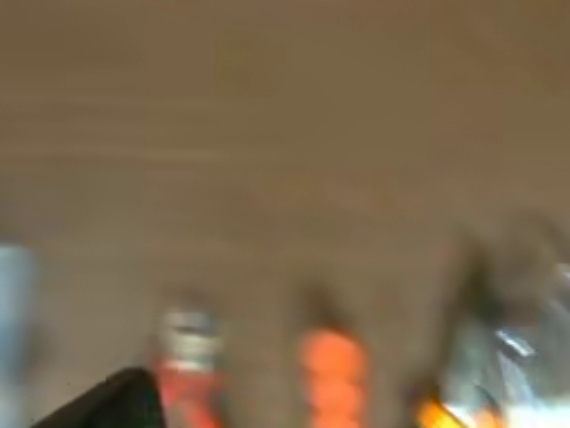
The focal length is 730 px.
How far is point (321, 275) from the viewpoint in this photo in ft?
1.08

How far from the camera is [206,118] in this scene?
0.33m

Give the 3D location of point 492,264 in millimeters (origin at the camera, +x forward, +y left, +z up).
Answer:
(313, -91, -23)

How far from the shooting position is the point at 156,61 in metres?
0.33

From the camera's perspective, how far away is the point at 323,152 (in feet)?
1.06

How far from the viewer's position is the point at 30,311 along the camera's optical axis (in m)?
0.35

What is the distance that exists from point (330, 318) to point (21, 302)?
137 millimetres

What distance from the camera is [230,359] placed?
339mm

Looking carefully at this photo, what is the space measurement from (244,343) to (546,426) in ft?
0.45

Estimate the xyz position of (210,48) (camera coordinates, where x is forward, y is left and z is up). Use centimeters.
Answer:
(32.7, 3.1, 7.3)

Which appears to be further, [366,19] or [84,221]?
[84,221]

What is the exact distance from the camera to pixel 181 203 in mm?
336

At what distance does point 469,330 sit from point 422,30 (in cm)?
13.3

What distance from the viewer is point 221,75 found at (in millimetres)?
327

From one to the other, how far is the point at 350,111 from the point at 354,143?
1.4 centimetres

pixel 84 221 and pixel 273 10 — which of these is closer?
pixel 273 10

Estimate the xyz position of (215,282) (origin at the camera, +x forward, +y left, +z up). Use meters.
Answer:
(0.337, 0.028, -0.029)

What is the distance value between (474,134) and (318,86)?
0.233ft

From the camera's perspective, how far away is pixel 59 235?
348mm

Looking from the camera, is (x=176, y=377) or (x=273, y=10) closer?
(x=273, y=10)

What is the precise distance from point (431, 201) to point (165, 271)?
0.12 metres
